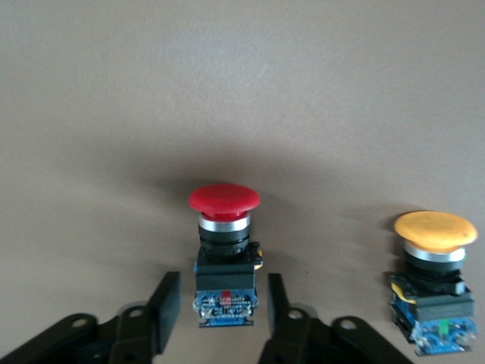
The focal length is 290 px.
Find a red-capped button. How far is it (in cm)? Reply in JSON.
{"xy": [223, 202], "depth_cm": 15.4}
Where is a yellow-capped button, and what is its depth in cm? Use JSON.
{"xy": [436, 231], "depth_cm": 16.1}
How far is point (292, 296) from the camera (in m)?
0.195
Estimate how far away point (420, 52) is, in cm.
16.6
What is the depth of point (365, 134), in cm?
17.5
